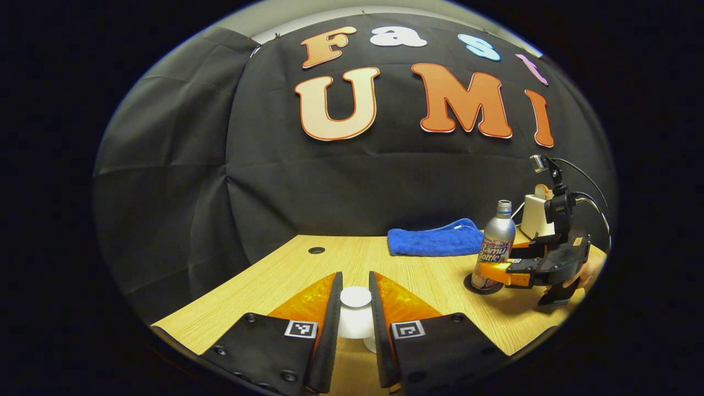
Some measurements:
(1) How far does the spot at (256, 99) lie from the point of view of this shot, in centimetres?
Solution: 55.2 centimetres
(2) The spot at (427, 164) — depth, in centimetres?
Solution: 53.7 centimetres
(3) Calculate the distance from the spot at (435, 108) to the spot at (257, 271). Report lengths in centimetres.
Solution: 77.2 centimetres
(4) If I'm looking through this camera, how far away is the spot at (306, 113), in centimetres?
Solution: 57.1 centimetres
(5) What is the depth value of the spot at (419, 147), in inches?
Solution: 20.7 inches
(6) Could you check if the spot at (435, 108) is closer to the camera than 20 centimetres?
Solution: No
